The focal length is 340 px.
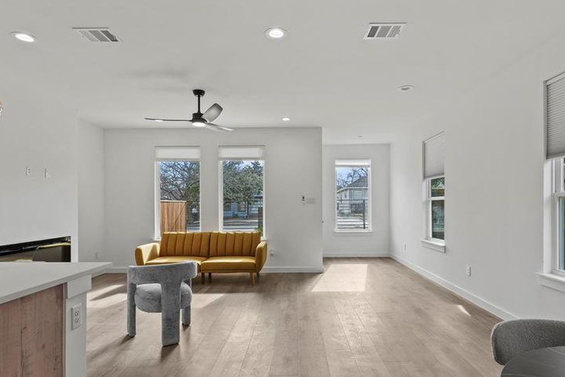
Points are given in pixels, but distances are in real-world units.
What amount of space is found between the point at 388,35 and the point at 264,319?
3.12 m

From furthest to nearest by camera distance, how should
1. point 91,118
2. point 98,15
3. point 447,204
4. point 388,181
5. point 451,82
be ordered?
1. point 388,181
2. point 91,118
3. point 447,204
4. point 451,82
5. point 98,15

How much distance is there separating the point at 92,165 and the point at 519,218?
6729 millimetres

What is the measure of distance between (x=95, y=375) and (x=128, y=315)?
81 centimetres

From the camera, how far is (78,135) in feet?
20.0

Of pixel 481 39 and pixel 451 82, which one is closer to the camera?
pixel 481 39

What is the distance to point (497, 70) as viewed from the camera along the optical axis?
3.81 m

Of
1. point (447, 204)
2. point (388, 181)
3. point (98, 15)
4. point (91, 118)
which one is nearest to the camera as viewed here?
point (98, 15)

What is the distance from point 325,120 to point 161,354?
14.8ft

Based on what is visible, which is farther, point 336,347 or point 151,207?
point 151,207

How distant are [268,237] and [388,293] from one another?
2587 mm

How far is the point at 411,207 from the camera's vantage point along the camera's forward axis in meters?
6.73

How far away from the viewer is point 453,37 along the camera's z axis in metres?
3.09

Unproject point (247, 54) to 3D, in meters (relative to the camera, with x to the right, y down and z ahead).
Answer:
(-0.34, -1.32, 3.52)

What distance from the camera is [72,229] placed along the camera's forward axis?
16.8 ft

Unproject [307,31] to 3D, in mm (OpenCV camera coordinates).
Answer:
(224, -1345, 3043)

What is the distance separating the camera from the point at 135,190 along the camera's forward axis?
22.5ft

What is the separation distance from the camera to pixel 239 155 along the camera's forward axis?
268 inches

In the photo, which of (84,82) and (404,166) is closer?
(84,82)

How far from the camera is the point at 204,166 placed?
6.81 metres

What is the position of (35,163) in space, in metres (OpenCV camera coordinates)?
(-3.10, -0.30, 4.50)

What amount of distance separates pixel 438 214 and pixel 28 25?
5739 mm

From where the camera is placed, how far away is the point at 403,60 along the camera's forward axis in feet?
11.8
